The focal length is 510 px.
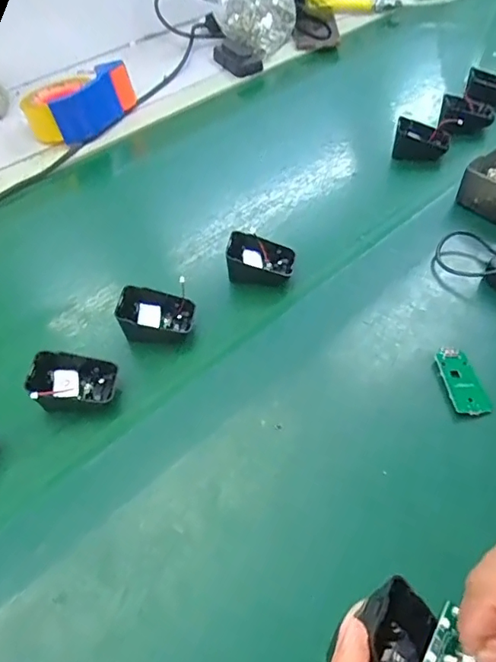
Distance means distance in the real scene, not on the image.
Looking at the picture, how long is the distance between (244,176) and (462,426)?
2.030 feet

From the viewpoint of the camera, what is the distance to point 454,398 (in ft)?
1.368

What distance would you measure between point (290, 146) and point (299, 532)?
70.9 cm

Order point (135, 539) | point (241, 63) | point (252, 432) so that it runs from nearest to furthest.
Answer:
1. point (135, 539)
2. point (252, 432)
3. point (241, 63)

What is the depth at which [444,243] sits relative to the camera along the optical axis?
0.530 metres

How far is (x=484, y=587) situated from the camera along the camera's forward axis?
0.712 feet

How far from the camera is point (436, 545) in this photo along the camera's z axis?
0.343 metres

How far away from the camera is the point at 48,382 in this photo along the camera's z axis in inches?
16.45

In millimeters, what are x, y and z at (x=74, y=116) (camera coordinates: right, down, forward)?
(-242, -300, 713)

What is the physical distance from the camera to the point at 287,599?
1.082 ft

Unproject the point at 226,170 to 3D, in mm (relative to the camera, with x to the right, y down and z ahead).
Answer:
(-37, -274, 869)

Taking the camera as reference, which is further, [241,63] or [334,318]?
[241,63]

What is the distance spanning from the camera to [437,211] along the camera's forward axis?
0.567 metres

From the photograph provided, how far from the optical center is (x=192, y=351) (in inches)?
18.29

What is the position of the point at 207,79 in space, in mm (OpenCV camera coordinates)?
(-68, -420, 850)

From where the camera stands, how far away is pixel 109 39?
3.711ft

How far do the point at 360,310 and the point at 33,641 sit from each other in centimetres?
36.3

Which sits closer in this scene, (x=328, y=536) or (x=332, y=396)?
(x=328, y=536)

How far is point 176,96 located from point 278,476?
687 mm

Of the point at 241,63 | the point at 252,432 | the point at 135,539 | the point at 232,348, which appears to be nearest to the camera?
the point at 135,539

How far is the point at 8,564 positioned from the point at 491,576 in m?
0.299

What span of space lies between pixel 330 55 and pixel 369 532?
2.859 feet

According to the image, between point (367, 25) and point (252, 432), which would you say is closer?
point (252, 432)
